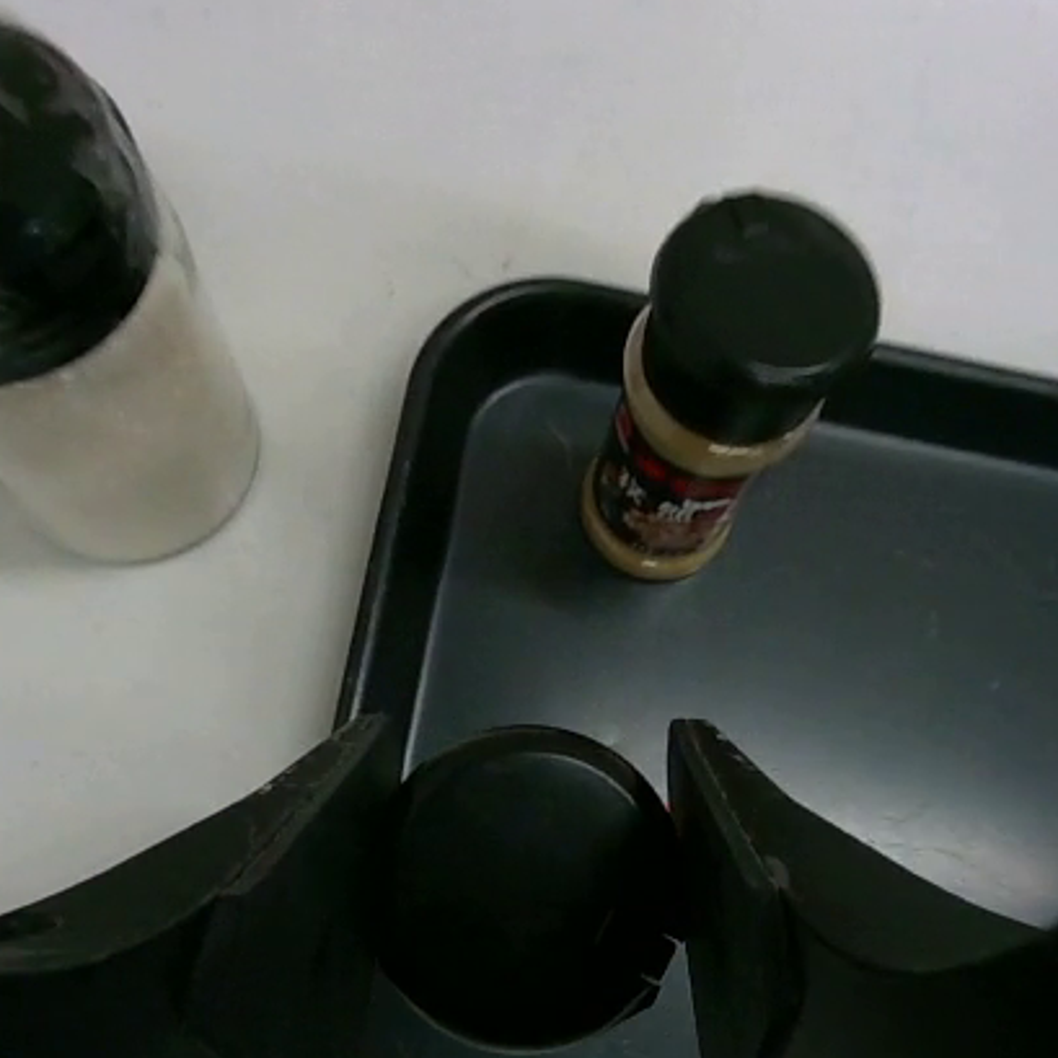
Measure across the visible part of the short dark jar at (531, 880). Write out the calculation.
Real span ≈ 4.2 cm
Edges: (531, 728), (531, 1051)
Span in the image = 1051 − 728 = 323 px
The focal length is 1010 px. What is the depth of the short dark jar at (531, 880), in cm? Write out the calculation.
Distance = focal length × real span ÷ span in the image = 1010 × 4.2 ÷ 323 = 13.1 cm
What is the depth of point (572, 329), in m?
0.269
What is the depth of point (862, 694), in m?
0.267
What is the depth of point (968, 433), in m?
0.283
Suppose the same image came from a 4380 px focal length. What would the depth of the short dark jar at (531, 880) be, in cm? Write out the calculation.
Distance = focal length × real span ÷ span in the image = 4380 × 4.2 ÷ 323 = 57.0 cm
